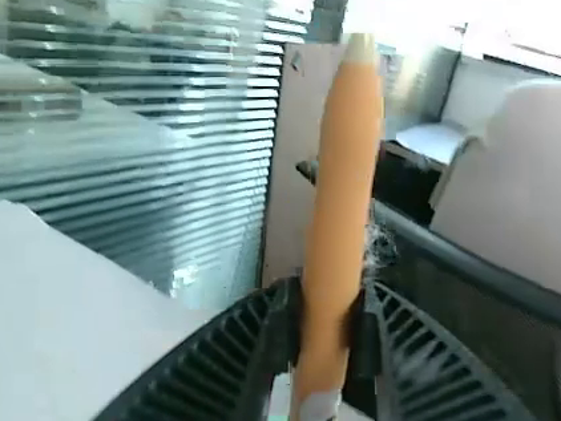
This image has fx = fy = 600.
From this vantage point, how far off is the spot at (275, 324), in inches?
4.6

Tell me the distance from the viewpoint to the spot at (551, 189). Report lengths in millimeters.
613

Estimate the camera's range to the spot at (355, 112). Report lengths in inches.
4.5

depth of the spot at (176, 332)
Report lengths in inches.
24.2

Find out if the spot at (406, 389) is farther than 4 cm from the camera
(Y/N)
Y

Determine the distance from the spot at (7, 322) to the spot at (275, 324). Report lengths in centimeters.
53.0

